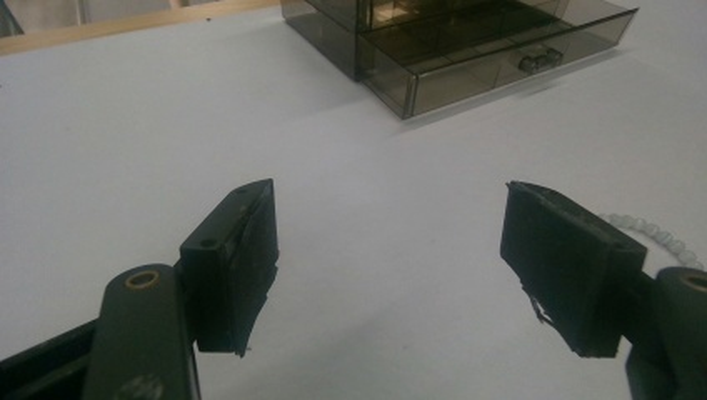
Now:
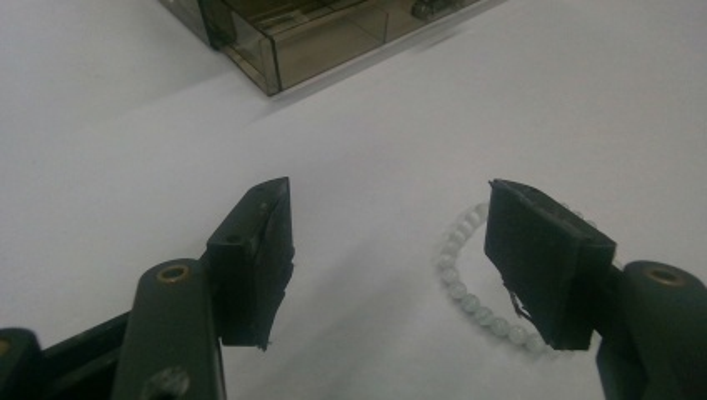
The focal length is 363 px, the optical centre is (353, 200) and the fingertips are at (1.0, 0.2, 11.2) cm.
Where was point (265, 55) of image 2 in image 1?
[409, 88]
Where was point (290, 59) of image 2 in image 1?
[421, 93]
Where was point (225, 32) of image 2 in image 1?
[368, 69]
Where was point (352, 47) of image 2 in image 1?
[466, 89]
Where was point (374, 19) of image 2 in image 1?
[487, 69]
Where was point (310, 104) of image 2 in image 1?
[433, 129]
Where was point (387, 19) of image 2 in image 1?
[499, 69]
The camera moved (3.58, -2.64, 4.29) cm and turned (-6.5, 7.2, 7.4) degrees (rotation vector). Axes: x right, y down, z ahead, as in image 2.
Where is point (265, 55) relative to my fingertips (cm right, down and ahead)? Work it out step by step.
Match in image 1: (409, 88)
Lens distortion: small
Without the rotation = (409, 88) rotated by (6.5, -7.2, -7.4) degrees = (346, 39)
Disparity in x = 346 - 265 = 81 px
Pixels from centre = 346 - 353 = -7 px
Depth = (focal length · move right - pixels from centre · move ahead) / disparity = (363 · 3.58 - (-7) · 4.29) / 81 = (1299.54 - (-30.03)) / 81 = 1329.57 / 81 = 16.4 cm
Right of the camera = (x - centre x) · depth / focal length = (265 - 353) · 16.4 / 363 = -4.0 cm
Down from the camera = (y - centre y) · depth / focal length = (55 - 200) · 16.4 / 363 = -6.6 cm
From the fingertips = (right, down, depth) - fingertips = (-4.0, -6.6, 16.4) - (1.0, 0.2, 11.2) = (-5.0, -6.8, 5.2) cm
If I closed now, would that point be between the fingertips? no
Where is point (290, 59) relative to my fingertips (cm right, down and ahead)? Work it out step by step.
Match in image 1: (421, 93)
Lens distortion: small
Without the rotation = (421, 93) rotated by (6.5, -7.2, -7.4) degrees = (359, 43)
Disparity in x = 359 - 290 = 69 px
Pixels from centre = 359 - 353 = 6 px
Depth = (focal length · move right - pixels from centre · move ahead) / disparity = (363 · 3.58 - 6 · 4.29) / 69 = (1299.54 - 25.74) / 69 = 1273.8 / 69 = 18.5 cm
Right of the camera = (x - centre x) · depth / focal length = (290 - 353) · 18.5 / 363 = -3.2 cm
Down from the camera = (y - centre y) · depth / focal length = (59 - 200) · 18.5 / 363 = -7.2 cm
From the fingertips = (right, down, depth) - fingertips = (-3.2, -7.2, 18.5) - (1.0, 0.2, 11.2) = (-4.2, -7.4, 7.3) cm
If I closed now, would that point be between the fingertips? no
